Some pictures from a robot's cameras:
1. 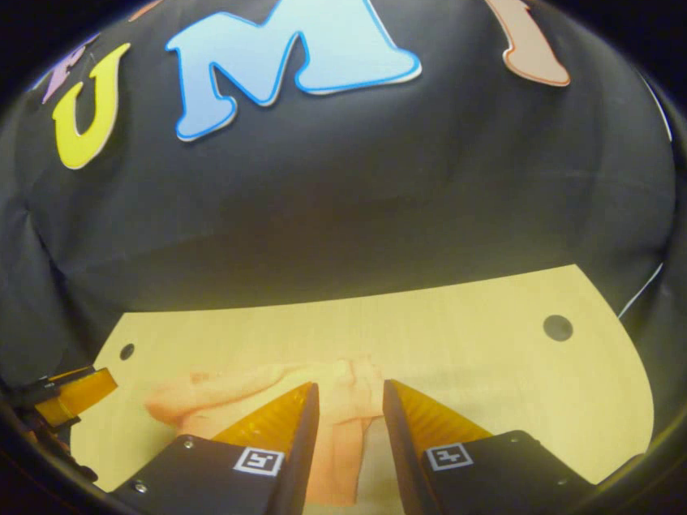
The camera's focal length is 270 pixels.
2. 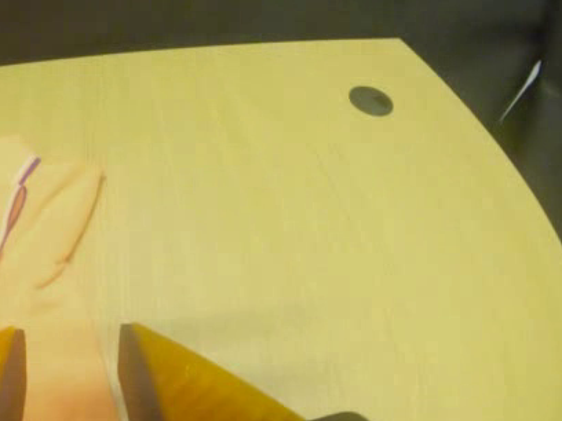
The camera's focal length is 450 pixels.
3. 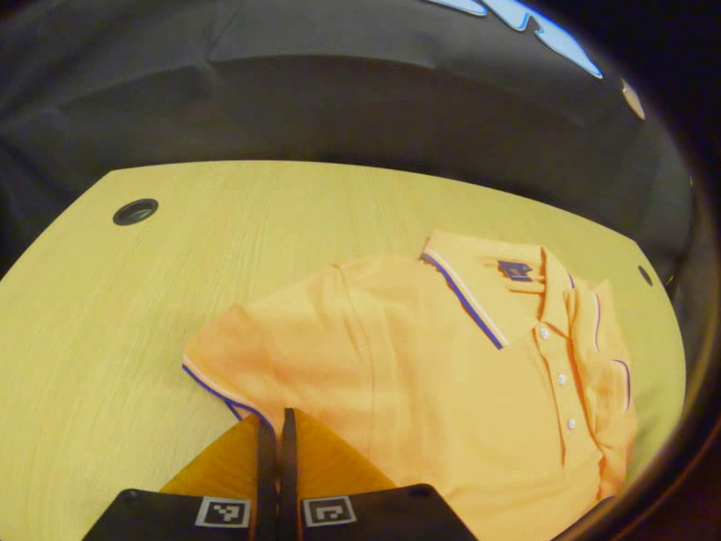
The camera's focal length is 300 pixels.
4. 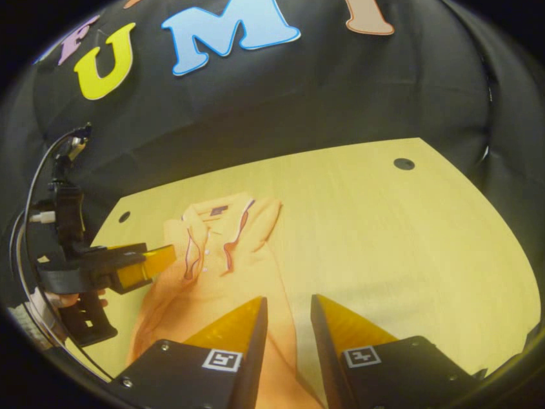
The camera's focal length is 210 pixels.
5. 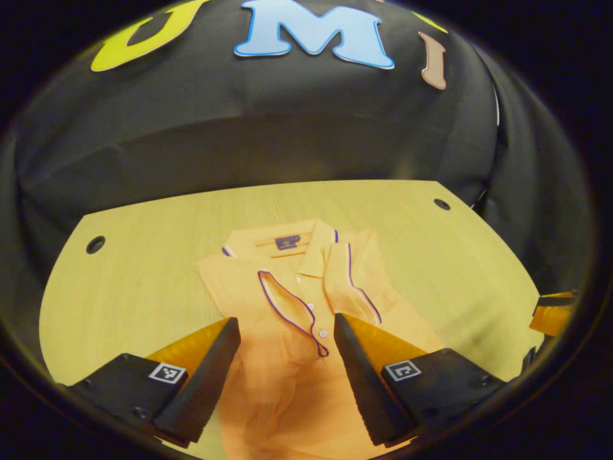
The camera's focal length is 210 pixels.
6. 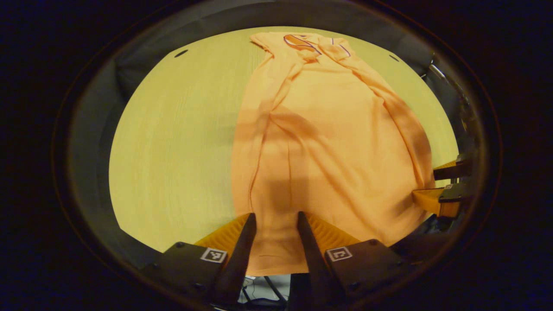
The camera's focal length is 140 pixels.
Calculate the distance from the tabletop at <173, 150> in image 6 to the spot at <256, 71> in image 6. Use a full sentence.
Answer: From the tabletop at <173, 150> in image 6 to the spot at <256, 71> in image 6 it is 19.0 cm.
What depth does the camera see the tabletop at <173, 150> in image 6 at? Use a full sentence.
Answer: The tabletop at <173, 150> in image 6 has a depth from the camera of 15.2 cm.
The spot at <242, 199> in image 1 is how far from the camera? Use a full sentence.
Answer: The range from the camera to the spot at <242, 199> in image 1 is 28.0 cm.
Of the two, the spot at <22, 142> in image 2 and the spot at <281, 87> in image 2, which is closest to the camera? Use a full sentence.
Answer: Looking at the spot at <22, 142> in image 2 and the spot at <281, 87> in image 2, what sits nearer the lens is the spot at <22, 142> in image 2.
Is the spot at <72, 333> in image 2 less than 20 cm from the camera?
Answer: no
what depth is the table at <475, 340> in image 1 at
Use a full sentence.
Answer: The picture puts the table at <475, 340> in image 1 at a depth of 27.5 cm.
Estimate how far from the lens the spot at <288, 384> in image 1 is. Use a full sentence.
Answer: The spot at <288, 384> in image 1 has a depth from the camera of 28.1 cm.
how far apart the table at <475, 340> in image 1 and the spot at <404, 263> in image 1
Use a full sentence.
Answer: From the table at <475, 340> in image 1 to the spot at <404, 263> in image 1 it is 14.4 cm.
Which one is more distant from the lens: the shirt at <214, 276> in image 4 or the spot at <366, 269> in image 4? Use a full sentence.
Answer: From the camera's viewpoint, the farther of the shirt at <214, 276> in image 4 and the spot at <366, 269> in image 4 is the shirt at <214, 276> in image 4.
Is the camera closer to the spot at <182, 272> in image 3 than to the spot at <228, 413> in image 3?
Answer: no
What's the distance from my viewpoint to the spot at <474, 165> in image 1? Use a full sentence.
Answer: The estimated depth of the spot at <474, 165> in image 1 from the camera is 24.0 cm.
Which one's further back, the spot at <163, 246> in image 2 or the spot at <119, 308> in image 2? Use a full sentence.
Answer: Between the spot at <163, 246> in image 2 and the spot at <119, 308> in image 2, the greater distance from the camera belongs to the spot at <163, 246> in image 2.
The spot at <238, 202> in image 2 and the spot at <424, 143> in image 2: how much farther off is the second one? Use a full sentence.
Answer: The camera's distance to the spot at <424, 143> in image 2 is greater than its distance to the spot at <238, 202> in image 2 by 10.0 cm.
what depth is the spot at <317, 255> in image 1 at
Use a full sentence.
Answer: The spot at <317, 255> in image 1 lies at roughly 32.3 cm from the camera.
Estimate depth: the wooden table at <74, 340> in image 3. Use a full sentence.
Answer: The camera sees the wooden table at <74, 340> in image 3 at a depth of 13.9 cm.
